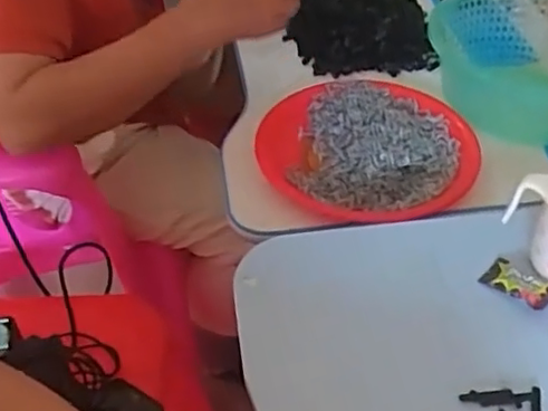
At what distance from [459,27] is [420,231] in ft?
1.29

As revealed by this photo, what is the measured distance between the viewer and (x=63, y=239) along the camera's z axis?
965 millimetres

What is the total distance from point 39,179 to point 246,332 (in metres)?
0.41

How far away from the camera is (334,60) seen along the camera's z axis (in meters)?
0.90

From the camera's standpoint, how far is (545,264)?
508 millimetres

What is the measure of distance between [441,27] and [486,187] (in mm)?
259

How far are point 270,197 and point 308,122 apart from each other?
0.14m

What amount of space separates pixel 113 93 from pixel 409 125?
0.33m

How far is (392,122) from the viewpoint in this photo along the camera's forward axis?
28.95 inches

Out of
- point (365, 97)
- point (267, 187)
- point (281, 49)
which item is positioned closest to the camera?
point (267, 187)

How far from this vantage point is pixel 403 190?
686mm

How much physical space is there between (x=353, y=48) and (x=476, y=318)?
492 millimetres

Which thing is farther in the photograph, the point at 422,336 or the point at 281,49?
the point at 281,49

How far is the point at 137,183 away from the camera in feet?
3.14

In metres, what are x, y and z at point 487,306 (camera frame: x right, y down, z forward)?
(0.161, 0.076, 0.509)

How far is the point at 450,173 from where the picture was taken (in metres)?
0.71

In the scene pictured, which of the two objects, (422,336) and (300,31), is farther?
(300,31)

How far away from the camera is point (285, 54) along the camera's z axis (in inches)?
35.75

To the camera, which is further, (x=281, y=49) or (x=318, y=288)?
(x=281, y=49)

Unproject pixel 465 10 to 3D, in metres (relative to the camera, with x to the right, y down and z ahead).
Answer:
(0.236, -0.240, 0.836)

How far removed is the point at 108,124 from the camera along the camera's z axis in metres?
0.79

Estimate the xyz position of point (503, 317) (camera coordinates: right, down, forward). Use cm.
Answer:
(17.1, 8.3, 50.1)

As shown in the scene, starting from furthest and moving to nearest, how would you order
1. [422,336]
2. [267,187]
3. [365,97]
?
1. [365,97]
2. [267,187]
3. [422,336]
